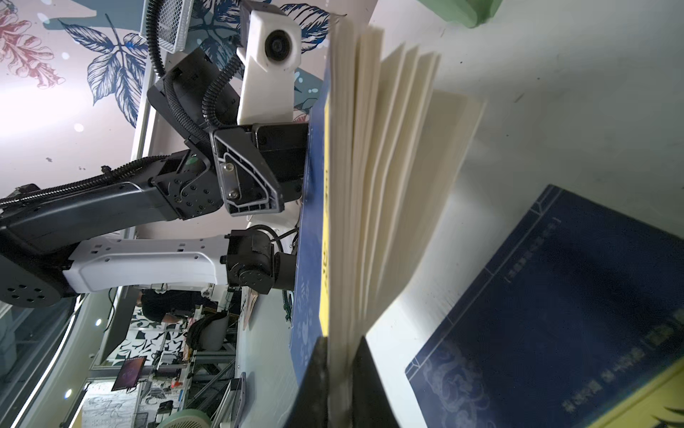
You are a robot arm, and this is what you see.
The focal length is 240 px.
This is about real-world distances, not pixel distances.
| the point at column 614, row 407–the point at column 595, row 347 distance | 0.9 inches |
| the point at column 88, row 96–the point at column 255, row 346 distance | 25.8 inches |
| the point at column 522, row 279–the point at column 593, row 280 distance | 1.3 inches |
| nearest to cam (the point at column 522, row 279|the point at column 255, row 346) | The point at column 522, row 279 |
